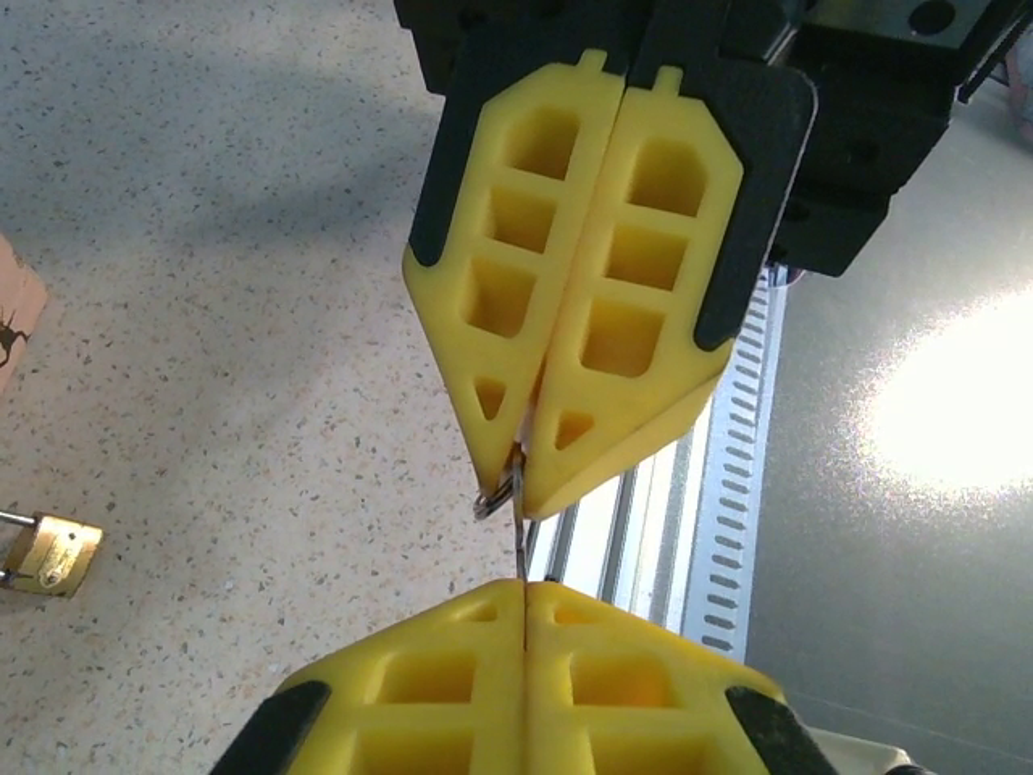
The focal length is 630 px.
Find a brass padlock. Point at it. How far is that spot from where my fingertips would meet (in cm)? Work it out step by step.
Where the fingertips would meet: at (524, 617), depth ≈ 9.3 cm
Brass padlock: at (49, 552), depth ≈ 24.7 cm
Ahead = object depth − fingertip depth = 24.7 − 9.3 = 15.4 cm
Right of the fingertips ≈ -18.7 cm
Down from the fingertips ≈ 3.2 cm
Straight-line distance = √(ahead² + right² + down²) = √(15.4² + (-18.7)² + 3.2²) = 24.4 cm
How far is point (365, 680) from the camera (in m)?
0.064
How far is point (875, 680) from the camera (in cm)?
35.2
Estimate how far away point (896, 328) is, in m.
0.448
